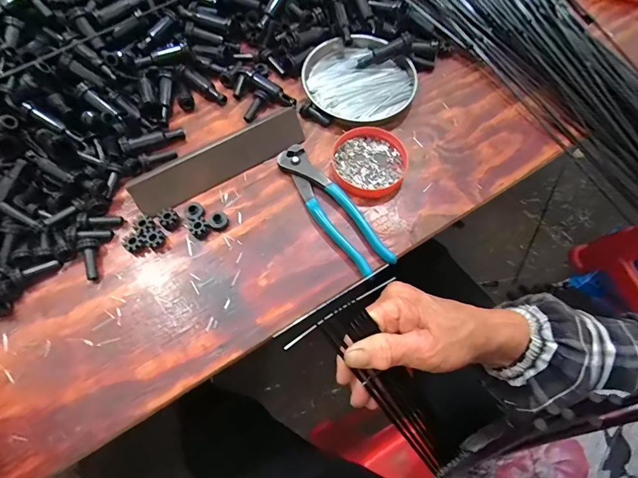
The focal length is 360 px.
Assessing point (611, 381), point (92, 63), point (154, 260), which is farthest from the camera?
point (92, 63)

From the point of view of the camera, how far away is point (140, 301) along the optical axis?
0.340 m

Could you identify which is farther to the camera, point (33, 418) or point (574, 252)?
point (574, 252)

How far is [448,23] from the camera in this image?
47.8cm

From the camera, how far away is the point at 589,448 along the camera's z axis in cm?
21.3

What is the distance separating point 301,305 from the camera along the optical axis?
1.100 feet

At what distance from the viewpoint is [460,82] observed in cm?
46.5

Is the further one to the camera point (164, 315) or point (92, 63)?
point (92, 63)

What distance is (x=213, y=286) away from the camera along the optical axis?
0.349m

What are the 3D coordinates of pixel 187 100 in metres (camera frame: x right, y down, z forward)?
(-0.156, -0.164, 0.433)

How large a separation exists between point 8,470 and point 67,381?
71 millimetres

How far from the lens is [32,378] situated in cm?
31.0

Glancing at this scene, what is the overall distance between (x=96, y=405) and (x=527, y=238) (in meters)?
1.233

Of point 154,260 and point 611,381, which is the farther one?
point 154,260

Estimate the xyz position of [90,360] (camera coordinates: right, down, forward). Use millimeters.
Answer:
(-198, 106, 317)

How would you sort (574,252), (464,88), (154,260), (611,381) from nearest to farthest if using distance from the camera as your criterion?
(611,381)
(154,260)
(464,88)
(574,252)

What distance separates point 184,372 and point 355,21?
47.5 cm

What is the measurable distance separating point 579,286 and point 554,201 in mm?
368

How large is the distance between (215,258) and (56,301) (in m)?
0.148

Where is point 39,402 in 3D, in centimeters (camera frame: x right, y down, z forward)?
(-23.1, 13.6, 30.1)

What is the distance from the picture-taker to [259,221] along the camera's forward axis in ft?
1.236

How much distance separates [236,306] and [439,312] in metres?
0.181

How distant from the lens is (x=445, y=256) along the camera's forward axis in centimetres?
60.6
